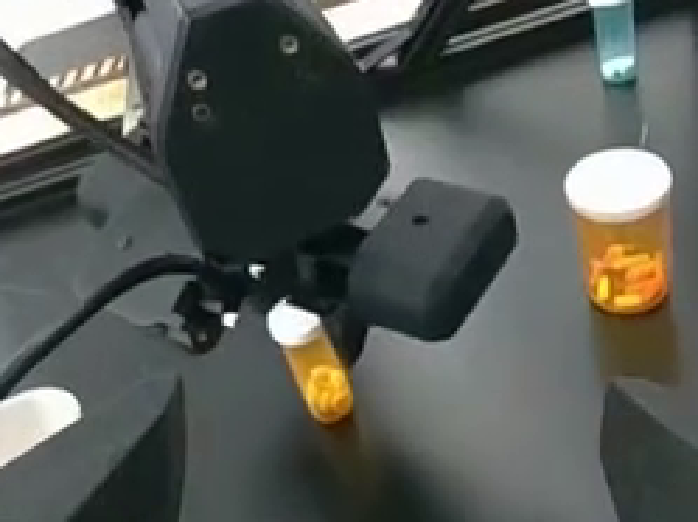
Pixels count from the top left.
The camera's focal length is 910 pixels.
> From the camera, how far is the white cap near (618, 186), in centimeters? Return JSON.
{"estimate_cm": 41}
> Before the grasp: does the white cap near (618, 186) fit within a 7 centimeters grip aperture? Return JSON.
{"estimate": true}
